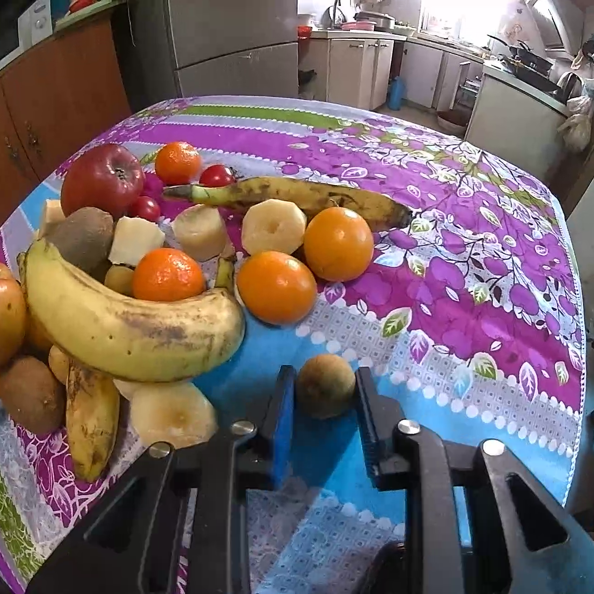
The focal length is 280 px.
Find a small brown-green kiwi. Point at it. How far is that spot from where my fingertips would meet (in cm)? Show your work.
Where the fingertips would meet: pixel (327, 380), depth ≈ 12.9 cm
Small brown-green kiwi: pixel (325, 386), depth ≈ 10.6 cm
Ahead = object depth − fingertip depth = 10.6 − 12.9 = -2.3 cm
Right of the fingertips ≈ -0.1 cm
Down from the fingertips ≈ -0.4 cm
Distance = √(ahead² + right² + down²) = √((-2.3)² + (-0.1)² + (-0.4)²) = 2.3 cm
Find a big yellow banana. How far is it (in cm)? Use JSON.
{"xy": [135, 325], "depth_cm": 7.8}
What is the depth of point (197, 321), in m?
0.099
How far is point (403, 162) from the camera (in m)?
0.242
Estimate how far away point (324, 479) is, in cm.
10.3
